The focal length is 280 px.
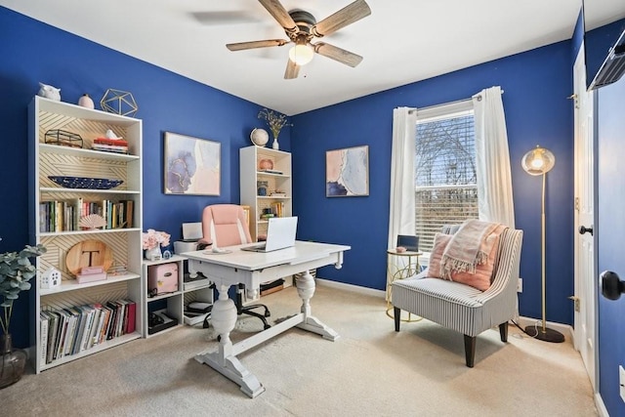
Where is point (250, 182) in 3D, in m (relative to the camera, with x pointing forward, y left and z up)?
(3.58, 0.80, 0.34)

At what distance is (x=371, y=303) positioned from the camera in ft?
10.6

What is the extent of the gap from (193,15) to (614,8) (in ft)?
7.68

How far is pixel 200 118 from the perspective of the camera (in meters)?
3.24

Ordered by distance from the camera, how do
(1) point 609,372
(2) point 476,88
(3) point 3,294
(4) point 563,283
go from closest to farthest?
(1) point 609,372, (3) point 3,294, (4) point 563,283, (2) point 476,88

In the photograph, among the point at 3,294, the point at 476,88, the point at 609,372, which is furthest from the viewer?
the point at 476,88

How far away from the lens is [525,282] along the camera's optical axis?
2.58 meters

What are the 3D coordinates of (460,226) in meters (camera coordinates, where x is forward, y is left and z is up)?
(2.55, -1.36, -0.16)

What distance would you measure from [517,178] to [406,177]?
1.04m

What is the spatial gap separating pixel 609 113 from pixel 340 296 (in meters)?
2.87

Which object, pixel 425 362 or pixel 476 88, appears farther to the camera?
pixel 476 88

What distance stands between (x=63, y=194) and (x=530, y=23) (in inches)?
155

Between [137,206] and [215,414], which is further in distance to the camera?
[137,206]

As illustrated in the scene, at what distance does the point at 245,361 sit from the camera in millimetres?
2016

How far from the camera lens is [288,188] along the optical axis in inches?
162

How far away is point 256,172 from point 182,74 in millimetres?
1320

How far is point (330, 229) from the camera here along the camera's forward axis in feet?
13.1

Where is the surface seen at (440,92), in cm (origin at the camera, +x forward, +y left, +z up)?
(306, -141, 128)

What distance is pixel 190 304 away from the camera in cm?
295

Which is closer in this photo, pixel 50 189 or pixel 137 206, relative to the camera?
pixel 50 189

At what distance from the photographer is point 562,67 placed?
7.89 feet

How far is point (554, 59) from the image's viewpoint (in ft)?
8.00

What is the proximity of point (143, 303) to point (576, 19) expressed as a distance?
4.14 metres
